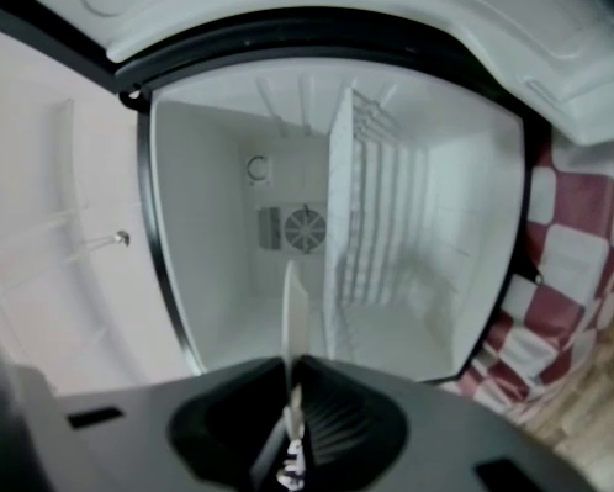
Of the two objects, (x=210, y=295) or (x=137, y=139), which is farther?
(x=210, y=295)

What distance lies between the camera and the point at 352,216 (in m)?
0.360

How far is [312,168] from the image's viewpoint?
0.335 meters

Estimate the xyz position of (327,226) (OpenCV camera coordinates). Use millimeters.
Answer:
(37, -36, 338)

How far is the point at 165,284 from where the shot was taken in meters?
0.175

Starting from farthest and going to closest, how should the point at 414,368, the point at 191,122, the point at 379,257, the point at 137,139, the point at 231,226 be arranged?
the point at 379,257
the point at 231,226
the point at 414,368
the point at 191,122
the point at 137,139

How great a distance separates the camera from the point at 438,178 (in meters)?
0.306

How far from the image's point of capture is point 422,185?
1.103 ft

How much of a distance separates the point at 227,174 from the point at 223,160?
24 mm

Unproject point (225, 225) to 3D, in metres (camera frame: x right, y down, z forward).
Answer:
(-0.135, -0.037, 0.290)

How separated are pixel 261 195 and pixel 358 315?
31.0 centimetres

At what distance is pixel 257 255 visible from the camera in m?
0.379

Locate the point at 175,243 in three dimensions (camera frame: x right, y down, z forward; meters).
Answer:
(-0.145, -0.006, 0.179)

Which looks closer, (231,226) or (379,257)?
(231,226)

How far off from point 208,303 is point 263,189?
22.8 centimetres

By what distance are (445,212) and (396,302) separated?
0.727ft

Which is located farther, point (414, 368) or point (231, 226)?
point (231, 226)

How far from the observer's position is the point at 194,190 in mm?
208

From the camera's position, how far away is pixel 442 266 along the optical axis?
295 millimetres

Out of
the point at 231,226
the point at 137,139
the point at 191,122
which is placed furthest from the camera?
the point at 231,226

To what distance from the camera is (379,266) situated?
0.381 m

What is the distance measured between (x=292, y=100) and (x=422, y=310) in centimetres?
41.0

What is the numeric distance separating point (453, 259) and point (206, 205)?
15.29 inches
